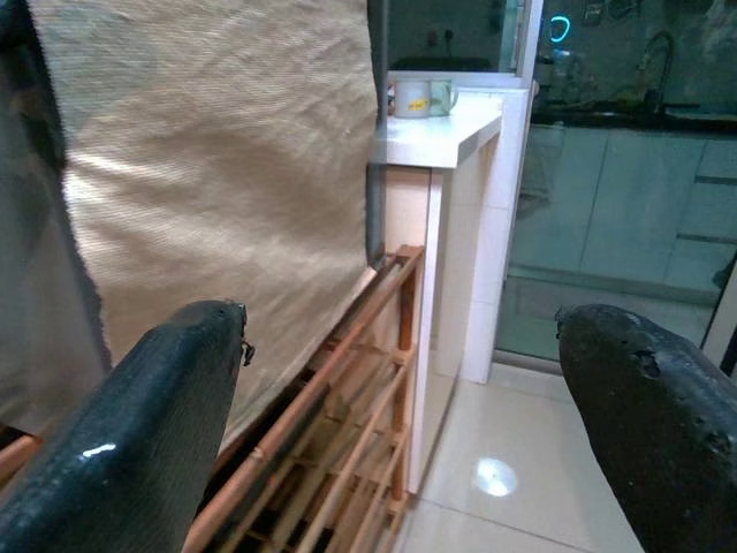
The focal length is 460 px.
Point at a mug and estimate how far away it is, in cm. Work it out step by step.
Location: (410, 92)
Edges: (395, 99), (430, 99)
Apparent span = 430 − 395 = 35 px
True span ≈ 7.1 cm
Depth = focal length × true span / apparent span = 460 × 7.1 / 35 = 93.3 cm
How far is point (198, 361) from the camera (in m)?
0.072
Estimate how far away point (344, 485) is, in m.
0.587
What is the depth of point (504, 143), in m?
1.006
